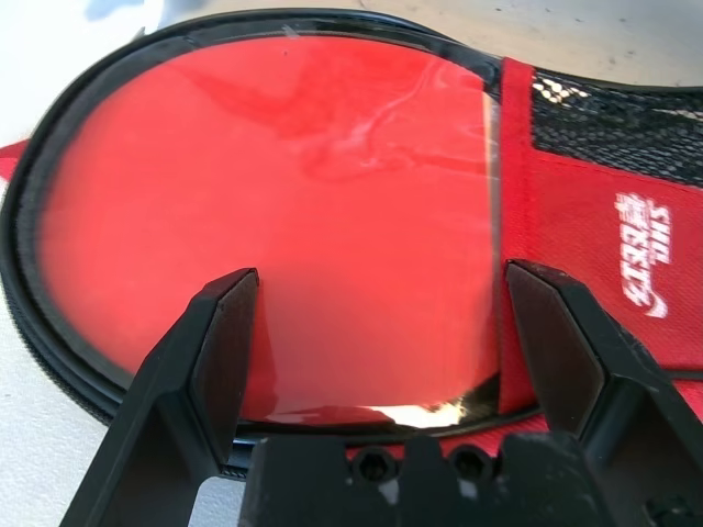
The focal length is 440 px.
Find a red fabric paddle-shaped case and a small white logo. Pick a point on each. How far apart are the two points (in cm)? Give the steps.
Red fabric paddle-shaped case: at (616, 165), depth ≈ 14.3 cm
Small white logo: at (643, 251), depth ≈ 12.8 cm
Difference in the image plane ≈ 2.9 cm
Depth difference = 14.3 - 12.8 = 1.5 cm
Straight-line distance = √(difference in the image plane² + depth difference²) = √(2.9² + 1.5²) = 3.3 cm
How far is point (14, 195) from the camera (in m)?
0.140
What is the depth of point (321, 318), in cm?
12.1
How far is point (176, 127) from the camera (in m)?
0.155
